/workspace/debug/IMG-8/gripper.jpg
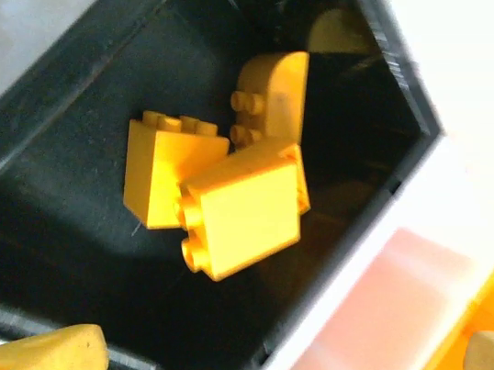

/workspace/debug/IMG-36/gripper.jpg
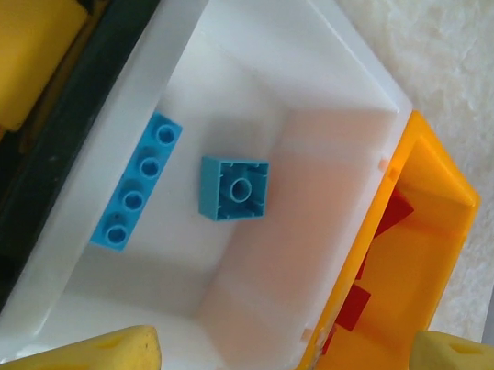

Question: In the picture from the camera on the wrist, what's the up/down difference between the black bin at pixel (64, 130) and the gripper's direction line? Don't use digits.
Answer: up: five centimetres

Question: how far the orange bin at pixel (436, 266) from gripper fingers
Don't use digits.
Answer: twenty centimetres

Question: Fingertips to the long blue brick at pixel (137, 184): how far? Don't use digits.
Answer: ten centimetres

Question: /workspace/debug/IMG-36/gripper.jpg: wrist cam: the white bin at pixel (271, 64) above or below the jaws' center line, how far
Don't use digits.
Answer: up: six centimetres

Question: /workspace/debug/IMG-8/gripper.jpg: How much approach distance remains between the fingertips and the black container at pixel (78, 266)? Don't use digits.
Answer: seven centimetres

